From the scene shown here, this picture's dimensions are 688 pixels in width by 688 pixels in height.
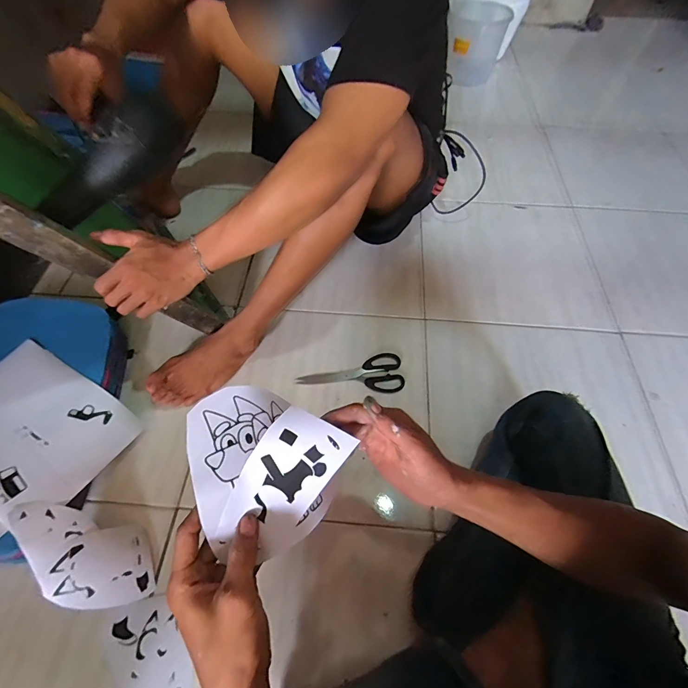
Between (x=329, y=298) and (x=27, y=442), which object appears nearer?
(x=27, y=442)

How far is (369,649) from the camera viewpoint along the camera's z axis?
49.0 centimetres

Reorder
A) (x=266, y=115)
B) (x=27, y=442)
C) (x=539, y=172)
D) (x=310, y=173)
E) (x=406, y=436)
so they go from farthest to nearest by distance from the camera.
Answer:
(x=539, y=172)
(x=266, y=115)
(x=27, y=442)
(x=310, y=173)
(x=406, y=436)

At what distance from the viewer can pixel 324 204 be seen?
47.7 cm

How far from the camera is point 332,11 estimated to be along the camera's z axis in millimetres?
629

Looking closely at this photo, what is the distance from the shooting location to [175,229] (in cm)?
96.0

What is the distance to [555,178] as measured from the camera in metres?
1.11

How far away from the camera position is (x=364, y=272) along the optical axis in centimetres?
77.4

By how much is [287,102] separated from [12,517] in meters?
0.86

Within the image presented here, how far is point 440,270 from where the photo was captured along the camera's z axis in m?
0.86

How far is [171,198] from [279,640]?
0.92 meters

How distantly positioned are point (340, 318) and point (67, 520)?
1.800ft

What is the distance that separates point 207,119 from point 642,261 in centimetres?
123.7

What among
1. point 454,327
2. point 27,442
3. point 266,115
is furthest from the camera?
point 266,115

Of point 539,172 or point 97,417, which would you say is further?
point 539,172

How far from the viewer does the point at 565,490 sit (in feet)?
1.52

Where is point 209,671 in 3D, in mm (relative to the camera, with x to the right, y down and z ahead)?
(-95, 231, 260)

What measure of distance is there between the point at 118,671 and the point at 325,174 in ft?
2.23

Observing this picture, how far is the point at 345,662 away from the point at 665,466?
58.3cm

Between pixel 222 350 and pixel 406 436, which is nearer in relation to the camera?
pixel 406 436

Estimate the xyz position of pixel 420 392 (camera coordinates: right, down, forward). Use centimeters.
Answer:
(14.2, 8.9, 68.6)

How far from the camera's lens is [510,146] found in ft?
3.42

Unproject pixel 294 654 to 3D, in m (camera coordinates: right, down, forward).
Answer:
(-0.065, 0.402, 0.477)
